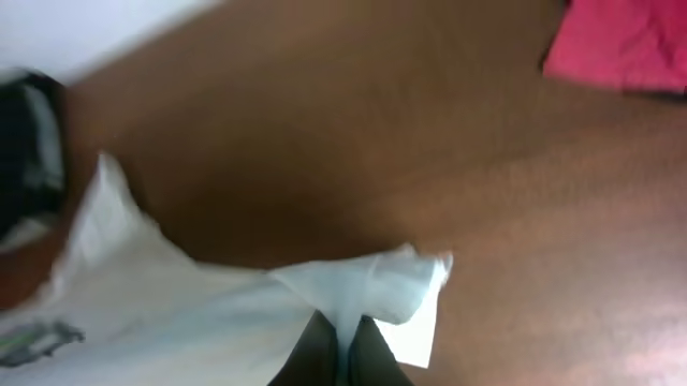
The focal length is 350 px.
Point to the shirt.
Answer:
(193, 311)

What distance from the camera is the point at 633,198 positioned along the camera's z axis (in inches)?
14.12

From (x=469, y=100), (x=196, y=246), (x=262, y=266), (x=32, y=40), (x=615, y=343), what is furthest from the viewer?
(x=32, y=40)

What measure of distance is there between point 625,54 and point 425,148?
236mm

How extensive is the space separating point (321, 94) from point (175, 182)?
0.268 metres

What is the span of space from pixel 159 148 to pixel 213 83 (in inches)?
5.47

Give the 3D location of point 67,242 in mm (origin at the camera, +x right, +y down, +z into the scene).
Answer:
(-470, 88, 593)

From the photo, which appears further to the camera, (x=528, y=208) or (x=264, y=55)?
(x=264, y=55)

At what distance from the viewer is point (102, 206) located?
57.0 centimetres

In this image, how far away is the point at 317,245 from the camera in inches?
17.93

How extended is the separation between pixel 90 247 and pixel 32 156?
0.197m

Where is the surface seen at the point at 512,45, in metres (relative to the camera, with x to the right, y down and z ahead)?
(0.211, -0.179, 0.423)

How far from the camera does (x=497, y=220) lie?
39.5 cm

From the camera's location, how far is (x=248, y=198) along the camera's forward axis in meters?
0.499

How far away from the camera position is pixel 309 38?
0.515m

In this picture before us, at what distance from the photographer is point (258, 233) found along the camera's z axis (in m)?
0.484

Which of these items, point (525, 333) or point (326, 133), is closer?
point (525, 333)

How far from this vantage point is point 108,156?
600mm
